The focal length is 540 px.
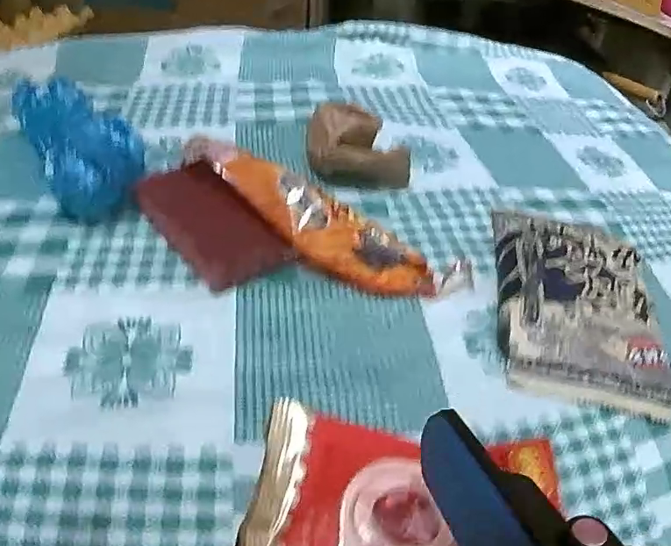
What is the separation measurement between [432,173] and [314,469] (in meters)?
0.219

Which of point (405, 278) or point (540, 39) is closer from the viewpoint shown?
point (405, 278)

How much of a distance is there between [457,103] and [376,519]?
349mm

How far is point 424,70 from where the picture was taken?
45.5 cm

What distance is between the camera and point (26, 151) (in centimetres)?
28.6

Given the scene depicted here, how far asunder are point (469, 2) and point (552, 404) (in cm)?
106.5

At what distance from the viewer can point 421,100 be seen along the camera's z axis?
1.331ft

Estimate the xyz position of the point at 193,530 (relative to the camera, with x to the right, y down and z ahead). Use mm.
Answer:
(-39, 77, 144)

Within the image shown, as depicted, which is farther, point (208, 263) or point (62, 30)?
point (62, 30)

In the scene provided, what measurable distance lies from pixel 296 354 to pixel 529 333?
97mm

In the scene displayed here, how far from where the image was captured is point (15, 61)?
0.384 meters

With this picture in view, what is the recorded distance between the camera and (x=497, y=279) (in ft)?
0.820

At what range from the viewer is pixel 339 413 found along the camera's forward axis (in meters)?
0.186

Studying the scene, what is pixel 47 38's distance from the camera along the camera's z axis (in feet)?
1.927

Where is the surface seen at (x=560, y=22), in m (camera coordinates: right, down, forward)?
(0.494, -0.497, 0.971)

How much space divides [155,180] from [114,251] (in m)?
0.048

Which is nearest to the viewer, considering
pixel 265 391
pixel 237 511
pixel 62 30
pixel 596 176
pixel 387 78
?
pixel 237 511

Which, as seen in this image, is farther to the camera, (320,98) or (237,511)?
(320,98)

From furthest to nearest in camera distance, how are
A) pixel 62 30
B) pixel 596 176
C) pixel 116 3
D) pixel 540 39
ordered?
pixel 540 39 > pixel 116 3 > pixel 62 30 > pixel 596 176

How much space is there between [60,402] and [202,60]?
1.076ft

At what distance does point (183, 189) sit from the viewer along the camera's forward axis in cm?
25.6

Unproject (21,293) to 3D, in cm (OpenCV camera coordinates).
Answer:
(-13.2, 0.9, 20.2)

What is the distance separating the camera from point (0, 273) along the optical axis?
0.684 ft
